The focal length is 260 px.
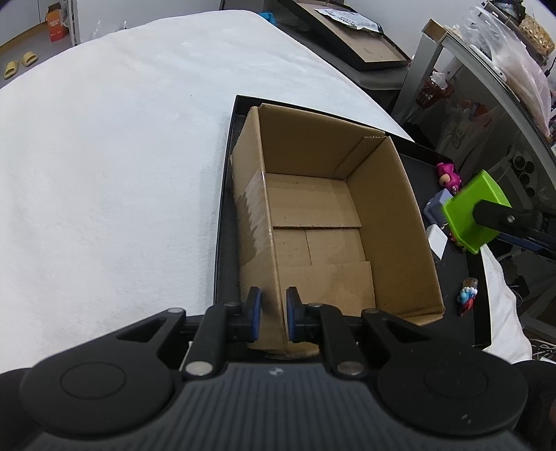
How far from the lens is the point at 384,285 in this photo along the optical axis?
0.242m

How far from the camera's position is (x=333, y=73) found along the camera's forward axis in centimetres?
44.4

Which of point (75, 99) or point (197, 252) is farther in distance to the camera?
point (75, 99)

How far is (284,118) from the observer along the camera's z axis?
0.688 ft

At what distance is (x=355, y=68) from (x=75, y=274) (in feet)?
2.235

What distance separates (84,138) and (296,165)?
0.270m

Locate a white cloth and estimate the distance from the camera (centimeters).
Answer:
(122, 156), 25.4 centimeters

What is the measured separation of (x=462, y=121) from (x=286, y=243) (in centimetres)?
69.3

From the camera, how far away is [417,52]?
0.375m

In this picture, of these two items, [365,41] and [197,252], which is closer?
[197,252]

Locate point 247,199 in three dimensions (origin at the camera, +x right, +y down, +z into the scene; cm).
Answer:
(-2.0, -2.4, 19.5)

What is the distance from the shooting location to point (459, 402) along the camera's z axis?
0.038m

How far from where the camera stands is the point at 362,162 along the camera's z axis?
27.1cm

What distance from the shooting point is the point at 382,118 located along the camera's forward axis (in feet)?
1.367

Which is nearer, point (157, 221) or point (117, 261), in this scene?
point (117, 261)

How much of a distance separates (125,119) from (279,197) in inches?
9.07

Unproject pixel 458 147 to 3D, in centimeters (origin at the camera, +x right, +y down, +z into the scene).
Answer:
(53.7, -24.7, 58.8)

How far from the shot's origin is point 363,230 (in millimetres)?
279
